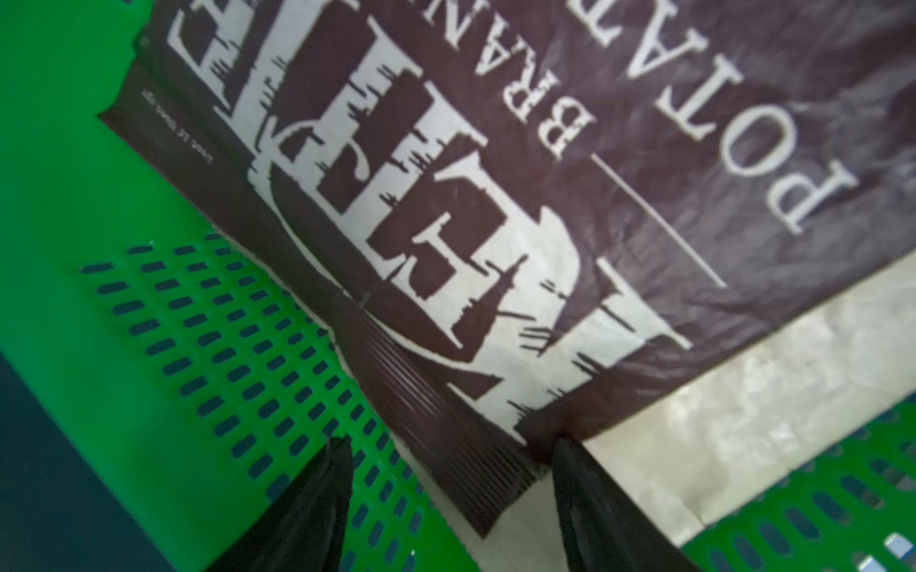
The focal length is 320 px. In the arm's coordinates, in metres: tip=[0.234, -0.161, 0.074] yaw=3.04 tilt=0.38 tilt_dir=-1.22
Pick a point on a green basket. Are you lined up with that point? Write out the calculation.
Green basket: pixel (173, 360)
Spot straight below the gripper: (454, 458)
Offset right in the picture ≈ -0.075 m
Offset up in the picture ≈ 0.031 m
Picture right, in the arm's axes = (cos(yaw), sin(yaw)) = (cos(3.04), sin(3.04)) = (-0.995, 0.101)
Picture up, in the arm's axes = (-sin(yaw), cos(yaw)) = (-0.101, -0.995)
Move = offset right × picture right + offset up × picture up = -0.075 × (-0.995, 0.101) + 0.031 × (-0.101, -0.995) = (0.071, -0.038) m
Goal = tip + move = (0.234, -0.161) + (0.071, -0.038) = (0.305, -0.199) m
Length of the move = √(0.071² + (-0.038)²) = 0.081 m
Lined up (within 0.02 m)? 0.081 ≥ 0.02, so no
